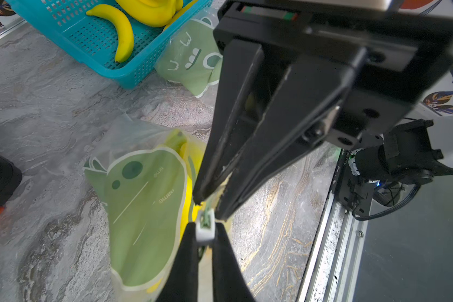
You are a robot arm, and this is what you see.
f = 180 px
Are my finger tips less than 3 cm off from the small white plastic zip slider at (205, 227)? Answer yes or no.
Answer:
yes
